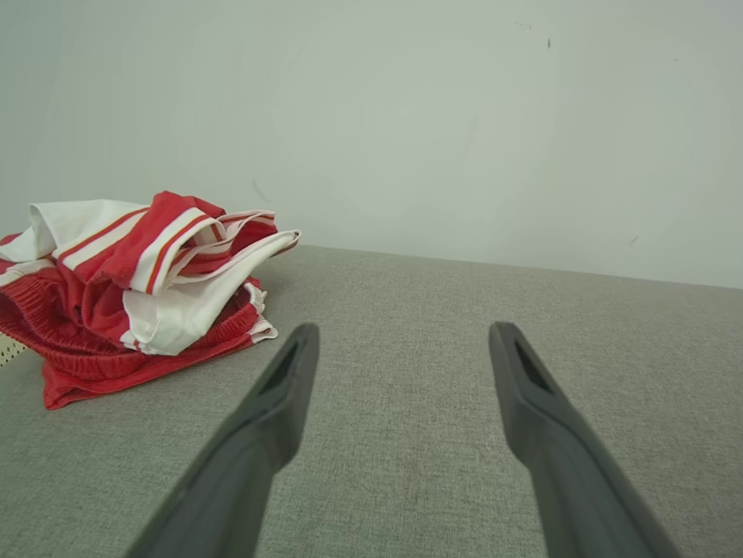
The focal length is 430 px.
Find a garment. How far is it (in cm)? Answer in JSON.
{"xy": [155, 311], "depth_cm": 25.0}
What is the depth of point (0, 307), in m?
0.25
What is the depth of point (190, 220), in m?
0.26
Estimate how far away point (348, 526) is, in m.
0.20
